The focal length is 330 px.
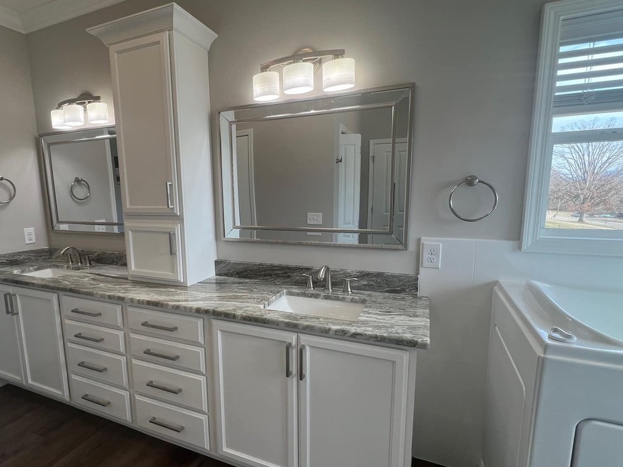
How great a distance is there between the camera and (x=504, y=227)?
5.33 feet

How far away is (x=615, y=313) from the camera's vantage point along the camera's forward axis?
1449 mm

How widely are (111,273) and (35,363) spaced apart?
764mm

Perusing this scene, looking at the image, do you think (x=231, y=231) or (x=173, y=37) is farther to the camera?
(x=231, y=231)

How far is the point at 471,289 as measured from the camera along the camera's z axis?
1.67 meters

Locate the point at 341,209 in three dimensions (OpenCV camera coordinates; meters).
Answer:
(0.15, -0.13, 1.83)

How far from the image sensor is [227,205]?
80.0 inches

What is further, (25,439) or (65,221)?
(65,221)

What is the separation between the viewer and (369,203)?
5.84 feet

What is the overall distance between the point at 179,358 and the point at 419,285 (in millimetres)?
1265

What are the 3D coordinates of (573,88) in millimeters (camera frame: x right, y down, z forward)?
(1065, -596, 1529)

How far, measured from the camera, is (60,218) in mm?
2524

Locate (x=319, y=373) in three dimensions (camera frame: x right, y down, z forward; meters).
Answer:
(0.02, 0.59, 1.38)

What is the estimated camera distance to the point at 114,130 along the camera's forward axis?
227cm

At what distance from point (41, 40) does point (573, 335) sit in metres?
3.62

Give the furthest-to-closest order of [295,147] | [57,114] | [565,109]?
[57,114], [295,147], [565,109]

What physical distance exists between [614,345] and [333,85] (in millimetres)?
1432

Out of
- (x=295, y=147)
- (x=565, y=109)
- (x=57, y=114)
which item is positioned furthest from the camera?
(x=57, y=114)

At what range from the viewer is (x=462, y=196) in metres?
1.66

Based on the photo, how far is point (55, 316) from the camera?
6.08 ft

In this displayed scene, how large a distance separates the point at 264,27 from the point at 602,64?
60.8 inches

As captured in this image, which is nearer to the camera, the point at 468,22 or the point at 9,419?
the point at 468,22

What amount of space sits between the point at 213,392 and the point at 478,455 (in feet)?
4.45
